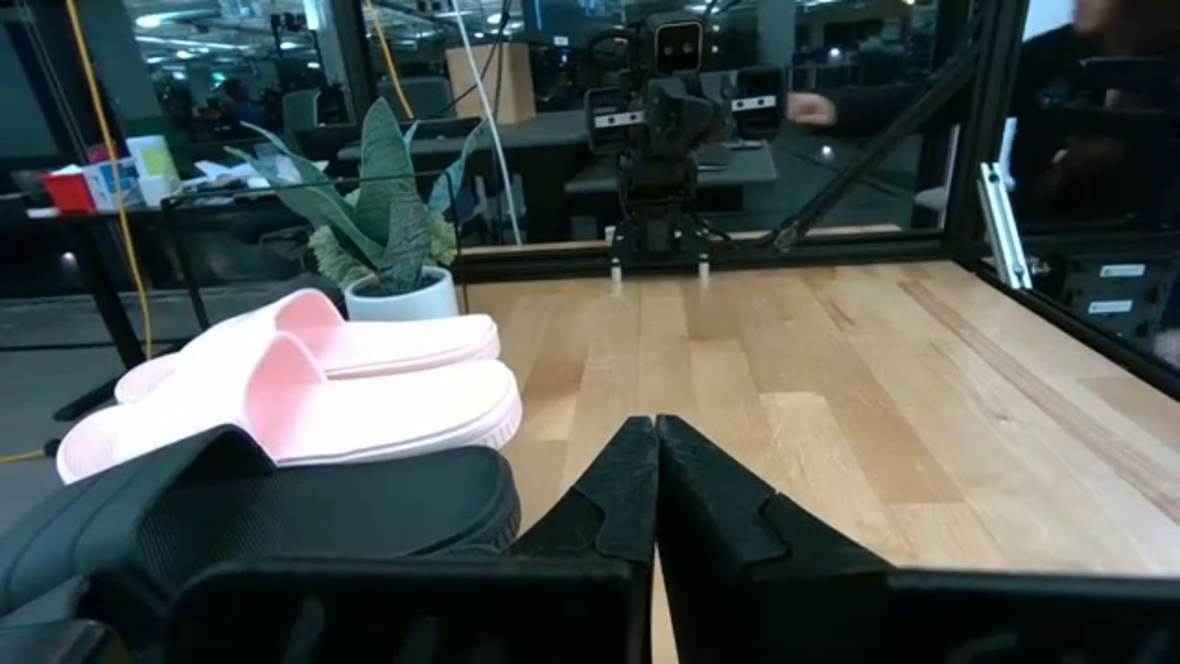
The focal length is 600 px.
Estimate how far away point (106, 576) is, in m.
0.195
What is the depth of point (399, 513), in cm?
25.6
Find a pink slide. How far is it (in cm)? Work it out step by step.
Pixel: (321, 421)
Edges: (92, 413), (515, 383)
Span in the image = √((515 - 92)² + (413 - 383)²) = 424 px
Actual span ≈ 23.7 cm
Depth = focal length · actual span / span in the image = 600 · 23.7 / 424 = 33.5 cm
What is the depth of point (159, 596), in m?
0.204
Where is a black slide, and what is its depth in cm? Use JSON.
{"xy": [194, 508], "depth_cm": 25.2}
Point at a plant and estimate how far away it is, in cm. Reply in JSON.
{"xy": [382, 233], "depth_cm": 49.6}
